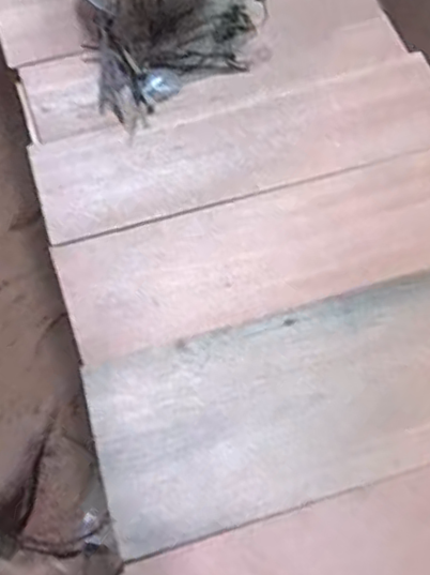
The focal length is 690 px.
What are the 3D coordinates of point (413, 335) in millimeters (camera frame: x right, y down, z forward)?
(182, 44, 656)

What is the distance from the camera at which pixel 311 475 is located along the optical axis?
0.604 meters

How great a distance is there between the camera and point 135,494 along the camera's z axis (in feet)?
1.925

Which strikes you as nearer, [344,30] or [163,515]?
[163,515]

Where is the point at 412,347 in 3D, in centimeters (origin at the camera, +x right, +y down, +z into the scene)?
(18.0, 5.4, 65.1)

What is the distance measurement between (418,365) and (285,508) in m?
0.176

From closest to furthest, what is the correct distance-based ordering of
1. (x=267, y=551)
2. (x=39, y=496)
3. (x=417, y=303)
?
(x=267, y=551) < (x=417, y=303) < (x=39, y=496)

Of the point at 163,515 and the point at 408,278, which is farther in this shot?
the point at 408,278

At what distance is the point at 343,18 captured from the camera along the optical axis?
2.689ft

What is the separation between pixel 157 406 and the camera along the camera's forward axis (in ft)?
2.040

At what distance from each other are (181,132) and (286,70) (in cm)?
15.2

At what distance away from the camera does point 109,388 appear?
62.6cm

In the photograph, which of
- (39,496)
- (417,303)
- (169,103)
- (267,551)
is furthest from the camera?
(39,496)

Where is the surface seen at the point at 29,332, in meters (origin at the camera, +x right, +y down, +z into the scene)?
(-0.392, 0.095, 1.443)

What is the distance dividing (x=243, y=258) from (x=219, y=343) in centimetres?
9.0

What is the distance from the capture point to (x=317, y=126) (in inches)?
29.74

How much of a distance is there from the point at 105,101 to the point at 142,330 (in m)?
0.273

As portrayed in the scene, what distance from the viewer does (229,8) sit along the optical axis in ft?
2.563

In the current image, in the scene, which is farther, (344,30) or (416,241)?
(344,30)

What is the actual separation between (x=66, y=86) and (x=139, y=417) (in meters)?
0.385

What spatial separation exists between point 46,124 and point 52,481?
0.794 meters

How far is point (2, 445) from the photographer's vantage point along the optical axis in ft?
4.432

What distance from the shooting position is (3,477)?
1.300m
